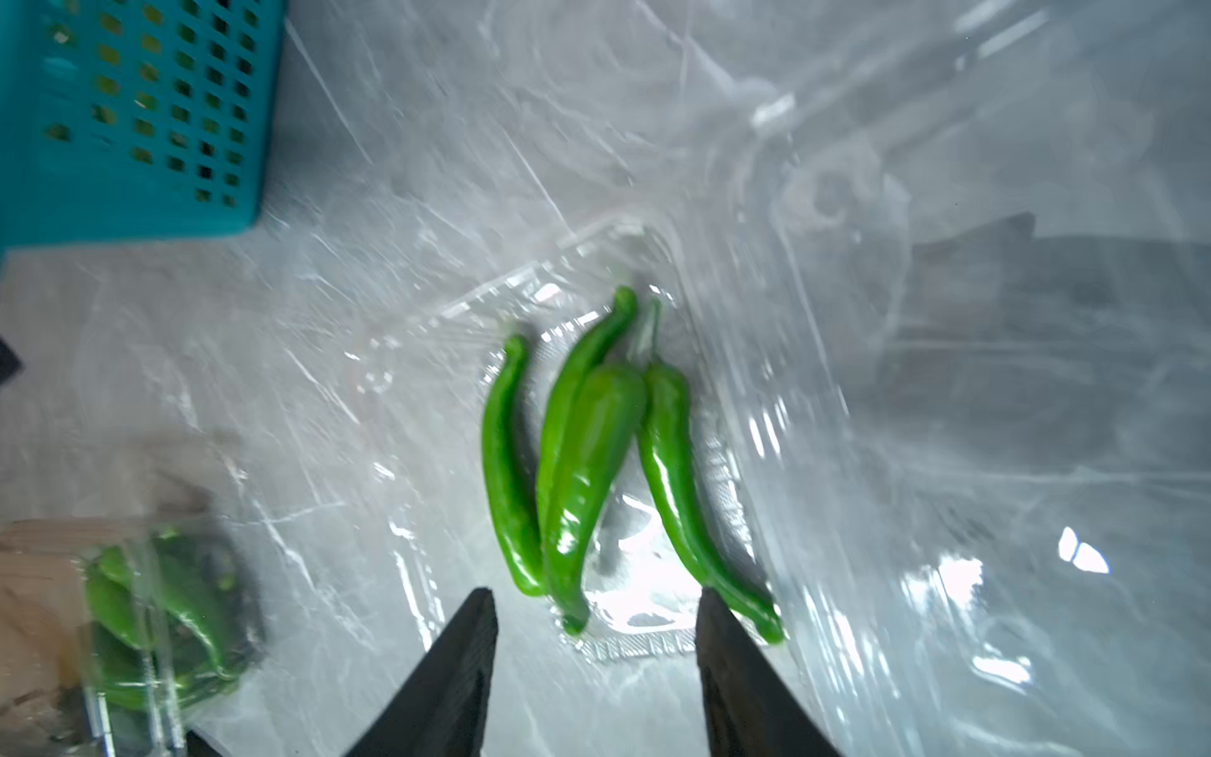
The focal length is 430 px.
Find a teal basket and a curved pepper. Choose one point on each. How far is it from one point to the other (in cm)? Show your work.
Teal basket: pixel (136, 85), depth ≈ 17.8 cm
Curved pepper: pixel (590, 351), depth ≈ 16.1 cm
Offset in the image plane ≈ 21.8 cm
Depth offset = 17.8 - 16.1 = 1.7 cm
Straight-line distance = sqrt(offset in the image plane^2 + depth offset^2) = sqrt(21.8^2 + 1.7^2) = 21.9 cm
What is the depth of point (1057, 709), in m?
0.135
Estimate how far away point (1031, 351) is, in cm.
13.1
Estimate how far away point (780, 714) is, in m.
0.062
